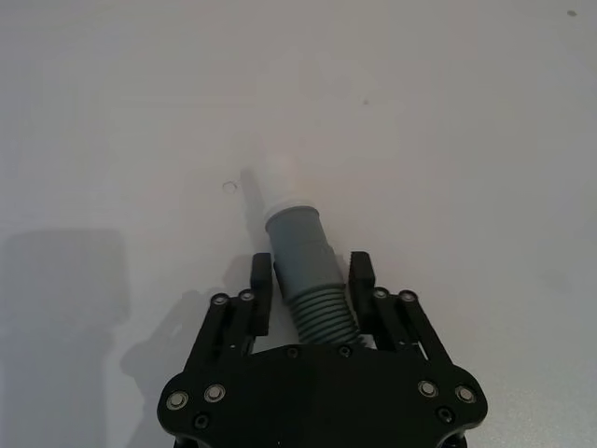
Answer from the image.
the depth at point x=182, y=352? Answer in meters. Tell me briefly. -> Point x=182, y=352 appears at a camera distance of 0.163 meters.
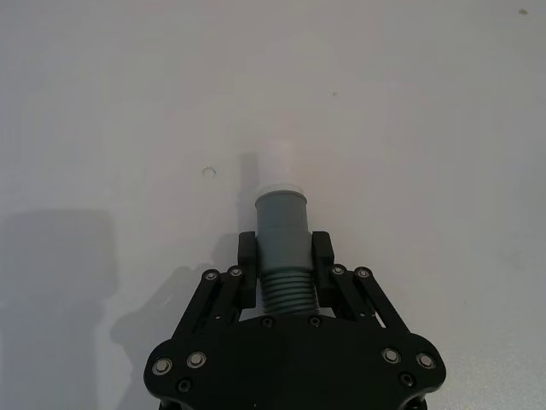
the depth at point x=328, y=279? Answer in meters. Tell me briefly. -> Point x=328, y=279 appears at a camera distance of 0.147 meters.
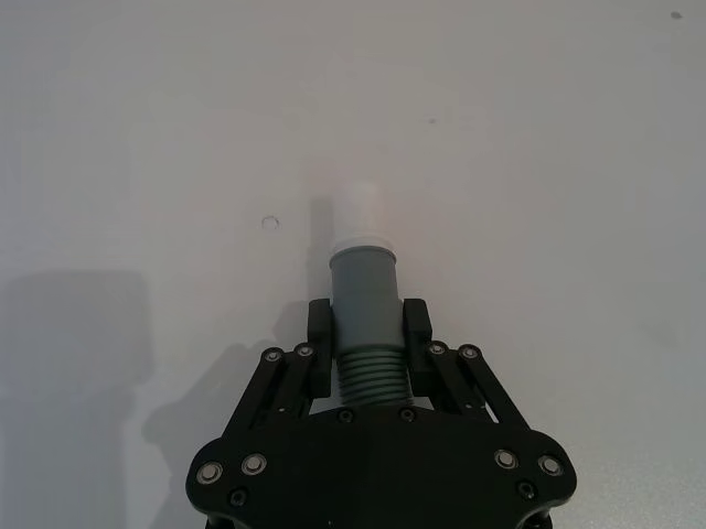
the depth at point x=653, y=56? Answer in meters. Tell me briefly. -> Point x=653, y=56 appears at a camera distance of 0.232 meters.
